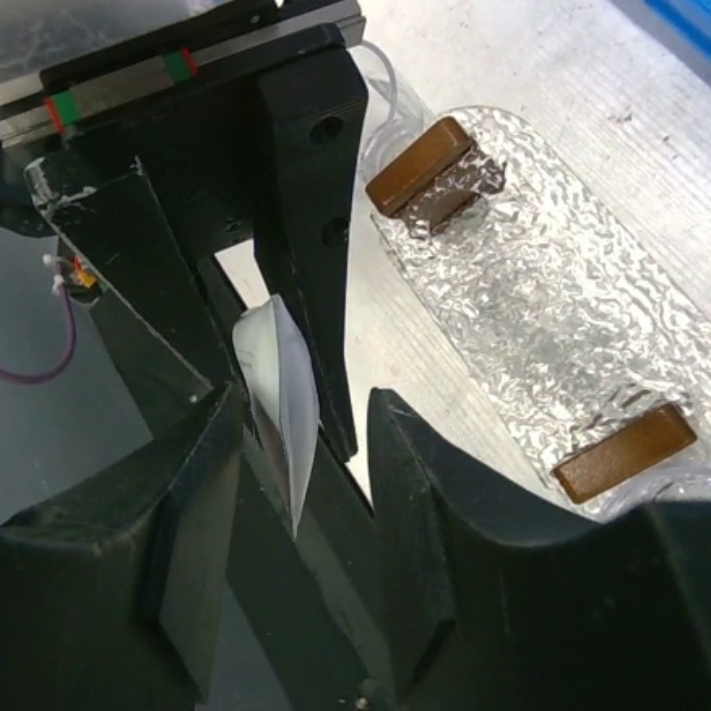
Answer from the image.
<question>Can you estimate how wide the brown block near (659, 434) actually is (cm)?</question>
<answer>1.8 centimeters</answer>
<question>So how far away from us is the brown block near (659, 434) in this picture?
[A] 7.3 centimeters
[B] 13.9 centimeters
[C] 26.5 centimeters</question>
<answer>C</answer>
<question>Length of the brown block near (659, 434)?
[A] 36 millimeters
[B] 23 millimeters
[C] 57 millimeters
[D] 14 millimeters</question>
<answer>C</answer>
